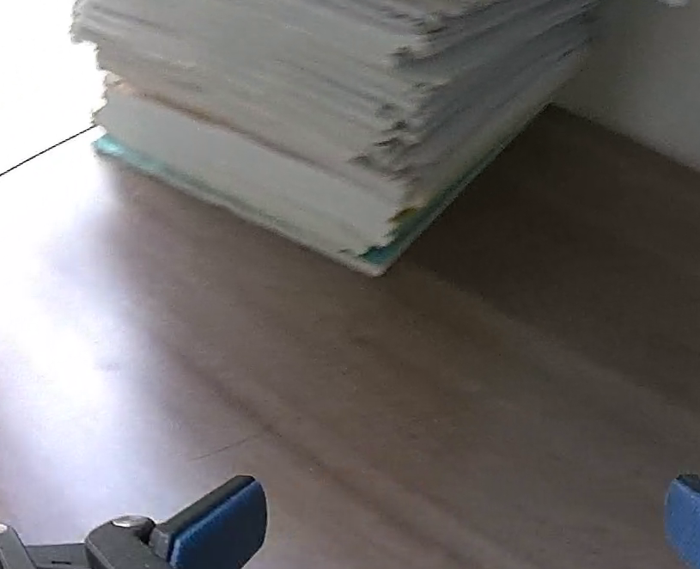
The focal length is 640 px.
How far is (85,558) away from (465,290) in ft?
0.762

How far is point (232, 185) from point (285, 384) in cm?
12.2

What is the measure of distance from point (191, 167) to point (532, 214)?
0.191 m

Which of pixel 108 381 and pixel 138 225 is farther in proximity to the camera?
pixel 138 225

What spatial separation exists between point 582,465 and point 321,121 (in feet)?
0.558

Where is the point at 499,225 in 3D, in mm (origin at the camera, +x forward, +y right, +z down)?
(341, 80, -32)

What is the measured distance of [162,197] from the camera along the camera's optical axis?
33.7 centimetres

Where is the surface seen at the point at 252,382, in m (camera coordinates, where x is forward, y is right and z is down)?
(0.248, -0.039, 0.037)

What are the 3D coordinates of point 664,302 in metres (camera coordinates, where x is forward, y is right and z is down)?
(0.304, 0.162, 0.008)

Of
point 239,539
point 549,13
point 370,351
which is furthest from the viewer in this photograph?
point 549,13

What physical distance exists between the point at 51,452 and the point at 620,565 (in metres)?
0.210

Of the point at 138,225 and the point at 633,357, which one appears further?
the point at 138,225

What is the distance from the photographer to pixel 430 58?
0.764 ft

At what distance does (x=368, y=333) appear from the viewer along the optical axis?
27.2 cm

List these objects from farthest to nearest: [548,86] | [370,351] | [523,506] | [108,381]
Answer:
[548,86] > [370,351] > [108,381] > [523,506]

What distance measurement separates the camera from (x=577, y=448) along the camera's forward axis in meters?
0.232

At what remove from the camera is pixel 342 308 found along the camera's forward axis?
0.282m

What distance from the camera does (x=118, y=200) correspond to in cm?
33.3

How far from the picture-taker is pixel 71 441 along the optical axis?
22.1 centimetres

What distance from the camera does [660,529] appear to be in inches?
8.05

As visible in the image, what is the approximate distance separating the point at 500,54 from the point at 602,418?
0.565 feet

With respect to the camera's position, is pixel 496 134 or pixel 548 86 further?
pixel 548 86

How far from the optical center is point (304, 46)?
9.64 inches
